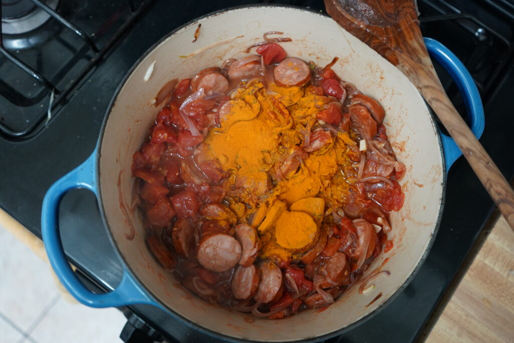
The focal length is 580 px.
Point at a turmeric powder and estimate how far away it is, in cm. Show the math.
Position in the image: (280, 163)
Endpoints: (257, 80), (303, 251)
Size in pixels = sqrt((303 - 257)**2 + (251 - 80)**2) = 177 px
Real size ~ 12.8 cm
Distance from the camera = focal length * real size / size in pixels = 580 * 12.8 / 177 = 41.9 cm
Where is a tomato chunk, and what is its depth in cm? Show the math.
Position in the image: (272, 52)
Endpoints: (256, 50), (286, 55)
Size in pixels = sqrt((286 - 256)**2 + (55 - 50)**2) = 30 px
Real size ~ 2.3 cm
Distance from the camera = focal length * real size / size in pixels = 580 * 2.3 / 30 = 44.5 cm
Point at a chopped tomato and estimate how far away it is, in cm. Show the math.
Position in the image: (388, 197)
Endpoints: (367, 194), (404, 199)
Size in pixels = sqrt((404 - 367)**2 + (199 - 194)**2) = 37 px
Real size ~ 2.8 cm
Distance from the camera = focal length * real size / size in pixels = 580 * 2.8 / 37 = 43.9 cm
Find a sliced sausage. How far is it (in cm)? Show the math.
Position in the image: (218, 252)
Endpoints: (196, 253), (240, 251)
Size in pixels = sqrt((240 - 196)**2 + (253 - 251)**2) = 44 px
Real size ~ 3.1 cm
Distance from the camera = focal length * real size / size in pixels = 580 * 3.1 / 44 = 40.9 cm
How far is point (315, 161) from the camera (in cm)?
42.3
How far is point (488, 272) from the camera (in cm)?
40.5
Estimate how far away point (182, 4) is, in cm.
45.6
